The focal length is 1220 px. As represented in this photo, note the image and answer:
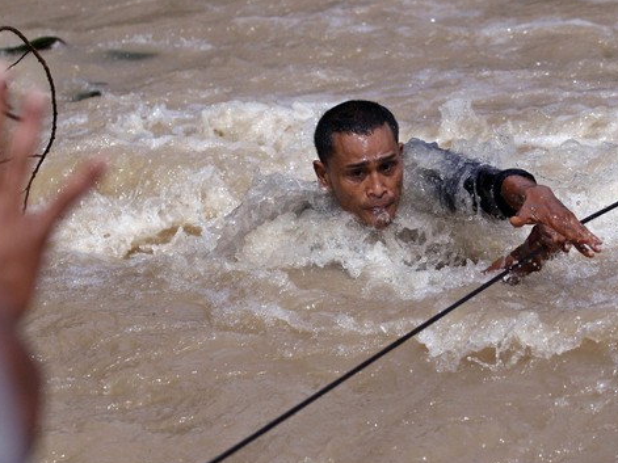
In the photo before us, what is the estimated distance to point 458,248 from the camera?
463cm

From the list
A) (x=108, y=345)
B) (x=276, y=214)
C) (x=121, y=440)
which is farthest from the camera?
(x=276, y=214)

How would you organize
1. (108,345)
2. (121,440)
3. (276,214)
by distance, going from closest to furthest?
(121,440) < (108,345) < (276,214)

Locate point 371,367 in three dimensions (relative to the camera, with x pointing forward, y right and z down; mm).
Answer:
(3542, 183, 397)

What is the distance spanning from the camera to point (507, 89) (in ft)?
21.7

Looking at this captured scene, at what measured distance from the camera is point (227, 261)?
4.68 metres

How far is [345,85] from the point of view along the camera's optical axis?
7.14m

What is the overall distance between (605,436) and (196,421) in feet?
3.67

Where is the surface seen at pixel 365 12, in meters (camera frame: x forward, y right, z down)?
(8.64, 0.40, -1.56)

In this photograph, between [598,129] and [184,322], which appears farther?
[598,129]

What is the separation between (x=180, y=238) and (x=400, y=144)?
1232 mm

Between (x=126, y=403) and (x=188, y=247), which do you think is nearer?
(x=126, y=403)

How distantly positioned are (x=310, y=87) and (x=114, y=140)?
51.8 inches

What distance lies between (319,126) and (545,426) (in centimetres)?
197

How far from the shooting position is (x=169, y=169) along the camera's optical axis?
601 centimetres

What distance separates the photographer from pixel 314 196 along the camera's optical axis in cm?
490

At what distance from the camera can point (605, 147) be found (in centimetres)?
537

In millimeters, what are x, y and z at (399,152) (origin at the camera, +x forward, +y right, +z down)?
(4628, 345, -300)

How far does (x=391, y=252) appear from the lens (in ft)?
14.9

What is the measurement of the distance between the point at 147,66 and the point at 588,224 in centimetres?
418

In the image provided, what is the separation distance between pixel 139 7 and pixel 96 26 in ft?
2.23

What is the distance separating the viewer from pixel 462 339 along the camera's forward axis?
3.56 metres

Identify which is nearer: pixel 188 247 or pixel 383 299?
pixel 383 299
